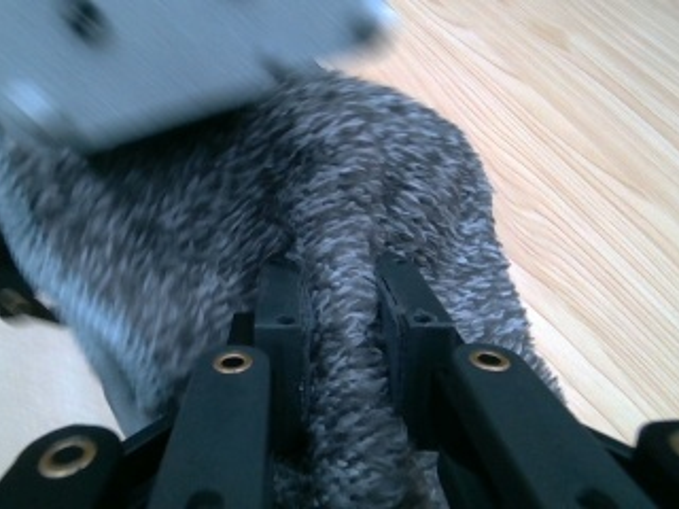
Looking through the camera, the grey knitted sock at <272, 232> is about 0.09 m away.
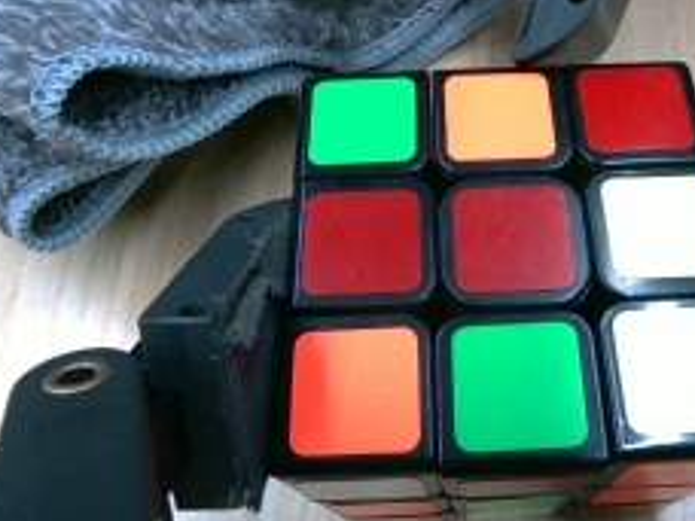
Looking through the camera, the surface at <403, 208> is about 0.08 m away.
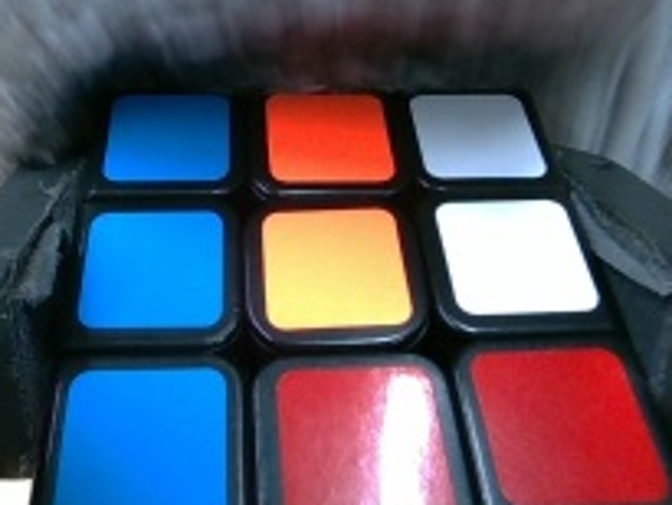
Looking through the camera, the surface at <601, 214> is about 0.08 m away.
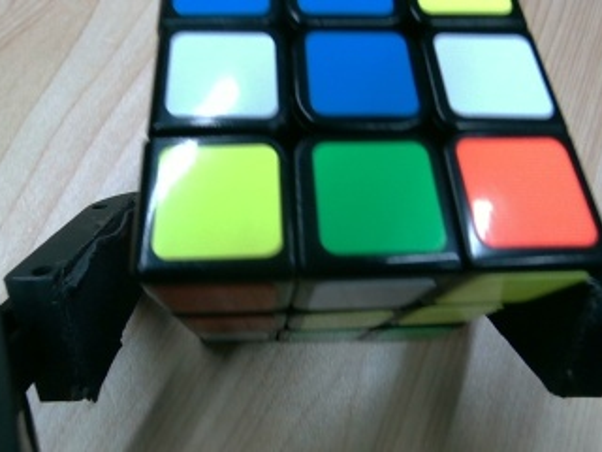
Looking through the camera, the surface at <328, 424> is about 0.09 m away.
